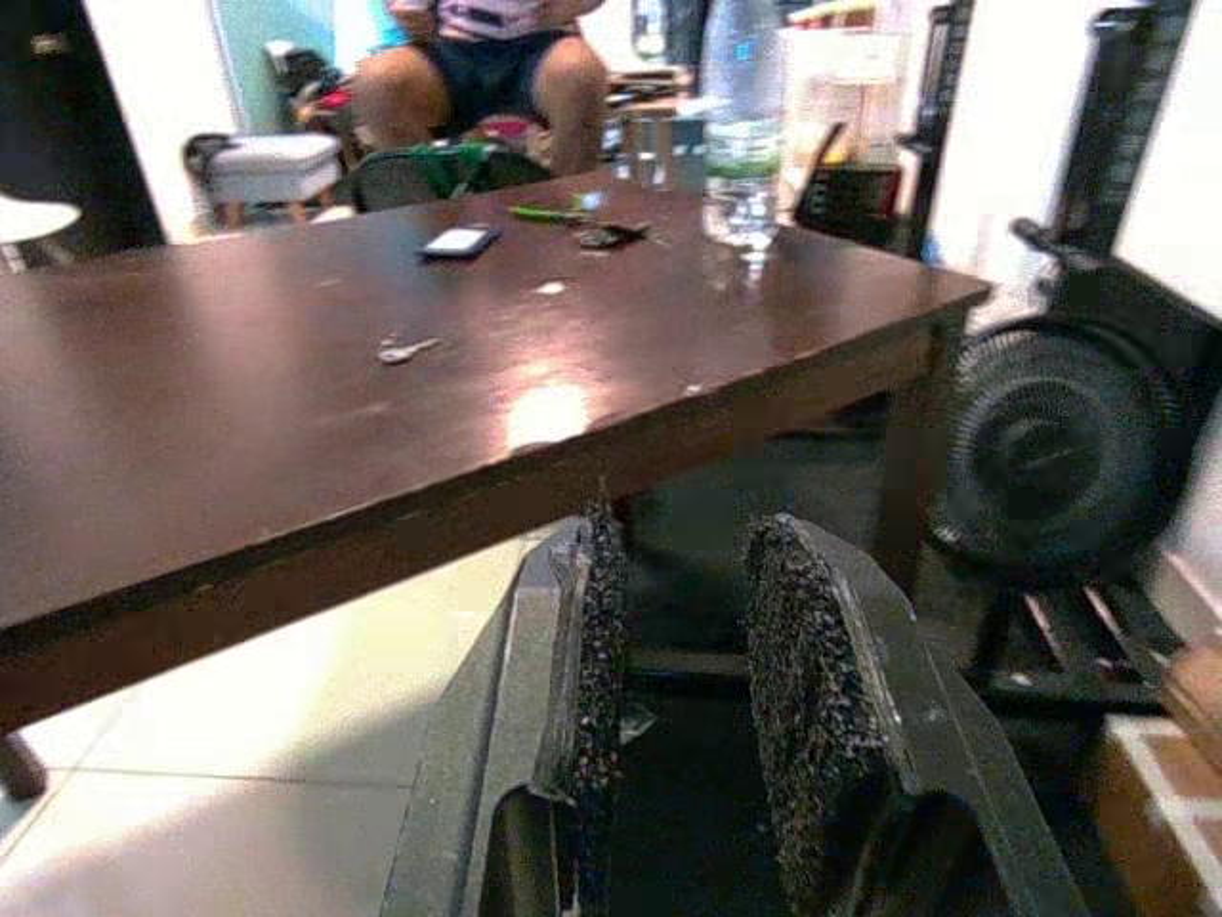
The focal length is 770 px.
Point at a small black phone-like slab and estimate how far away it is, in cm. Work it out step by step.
Position in the image: (461, 239)
Edge pixels: (424, 247), (494, 239)
Size in pixels = √((494 − 424)² + (247 − 239)²) = 70 px
Actual size ≈ 7.7 cm
Distance from the camera = focal length × actual size / size in pixels = 770 × 7.7 / 70 = 84.7 cm
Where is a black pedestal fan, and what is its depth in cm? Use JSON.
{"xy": [1070, 449], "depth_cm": 83.9}
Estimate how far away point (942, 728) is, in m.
0.07
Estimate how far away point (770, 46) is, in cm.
66.7
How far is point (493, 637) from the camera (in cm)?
8.0
